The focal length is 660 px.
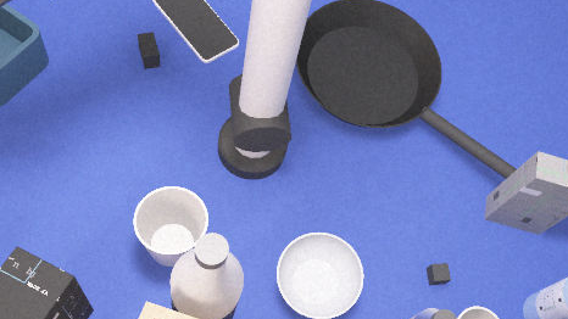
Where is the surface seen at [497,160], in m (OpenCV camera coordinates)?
(0.320, 0.001, 0.954)

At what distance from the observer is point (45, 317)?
0.688 meters

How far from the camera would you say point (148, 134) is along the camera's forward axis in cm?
97.1

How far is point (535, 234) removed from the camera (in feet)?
3.246

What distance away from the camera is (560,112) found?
1.092 metres

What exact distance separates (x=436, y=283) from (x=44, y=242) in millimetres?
530

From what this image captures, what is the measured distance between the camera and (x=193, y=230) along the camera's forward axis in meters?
0.901

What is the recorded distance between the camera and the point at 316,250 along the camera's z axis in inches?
36.16

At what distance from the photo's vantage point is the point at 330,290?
0.907 m

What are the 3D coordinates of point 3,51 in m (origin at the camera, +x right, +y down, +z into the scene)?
(-0.397, -0.154, 0.991)

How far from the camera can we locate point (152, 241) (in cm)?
90.4

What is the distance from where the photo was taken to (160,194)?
2.752 feet

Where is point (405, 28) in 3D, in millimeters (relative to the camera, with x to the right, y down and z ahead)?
(203, -219, 1082)
